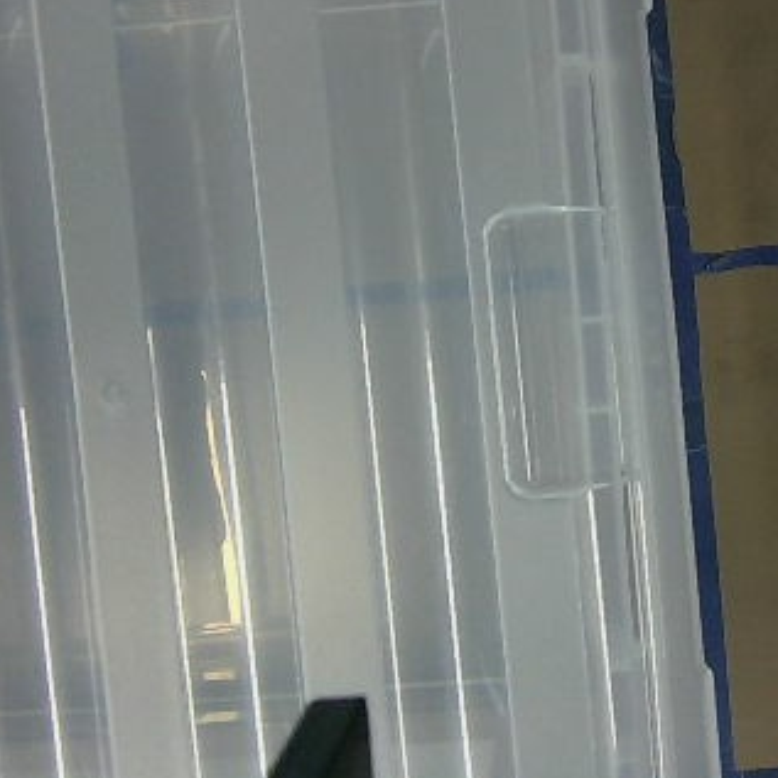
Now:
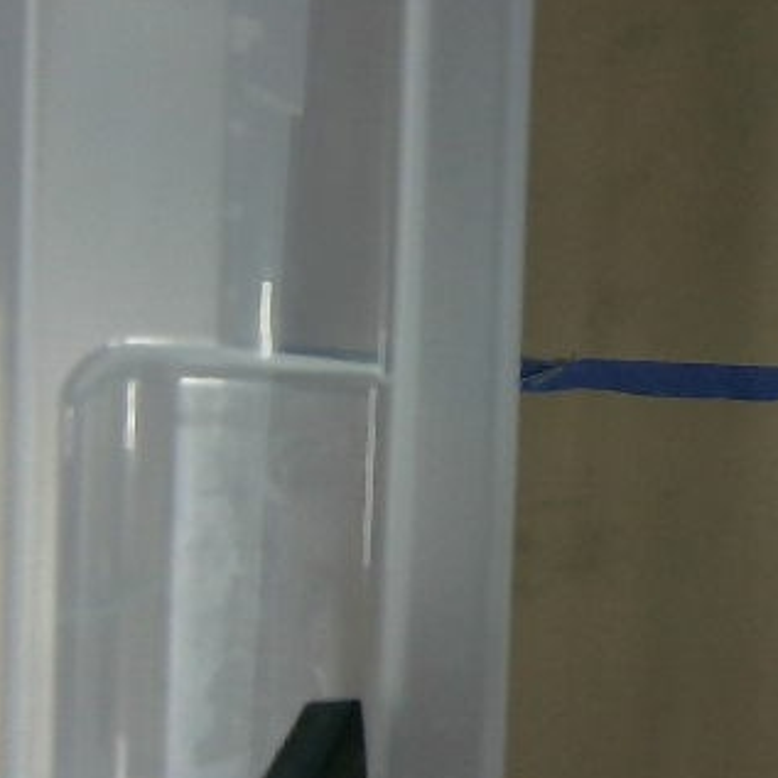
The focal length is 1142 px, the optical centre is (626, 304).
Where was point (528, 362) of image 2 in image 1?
[709, 255]
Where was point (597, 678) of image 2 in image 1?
out of view
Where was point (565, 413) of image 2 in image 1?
[734, 283]
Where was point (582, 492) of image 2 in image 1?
[753, 331]
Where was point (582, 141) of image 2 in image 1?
[723, 114]
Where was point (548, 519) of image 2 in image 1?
[734, 350]
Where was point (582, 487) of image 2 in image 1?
[753, 328]
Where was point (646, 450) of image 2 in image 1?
out of view
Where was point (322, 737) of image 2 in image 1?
on the gripper
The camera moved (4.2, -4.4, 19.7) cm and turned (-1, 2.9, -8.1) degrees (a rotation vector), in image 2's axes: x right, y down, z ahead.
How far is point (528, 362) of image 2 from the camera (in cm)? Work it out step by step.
Match in image 1: (709, 255)
Lens distortion: small
Without the rotation = (709, 255) rotated by (1, -2.9, 8.1) degrees = (659, 243)
Disparity in x = 659 - 528 = 131 px
Pixels from centre = 659 - 626 = 33 px
Depth = (focal length · move right - pixels from centre · move ahead) / disparity = (1142 · 4.2 - 33 · 19.7) / 131 = (4796.4 - 650.1) / 131 = 4146.3 / 131 = 31.7 cm
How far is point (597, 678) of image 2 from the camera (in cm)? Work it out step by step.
Match in image 1: out of view, so can't triangulate
Depth ≈ 32.5 cm
